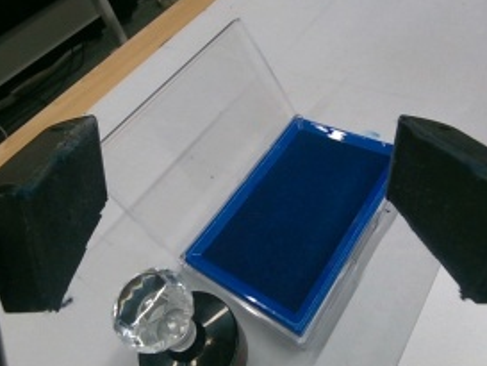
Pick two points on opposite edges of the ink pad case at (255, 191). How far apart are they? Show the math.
Physical size ≈ 15.4 cm
Edges: (147, 100), (359, 278)
Apparent size = √((359 − 147)² + (278 − 100)²) = 277 px
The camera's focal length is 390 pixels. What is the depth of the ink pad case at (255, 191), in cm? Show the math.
Distance from the camera = focal length × physical size / apparent size = 390 × 15.4 / 277 = 21.7 cm
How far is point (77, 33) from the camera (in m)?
1.81
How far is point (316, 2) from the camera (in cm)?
41.8
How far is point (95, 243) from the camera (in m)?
0.28
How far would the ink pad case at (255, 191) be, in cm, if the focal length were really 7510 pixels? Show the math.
Distance from the camera = focal length × physical size / apparent size = 7510 × 15.4 / 277 = 417.5 cm
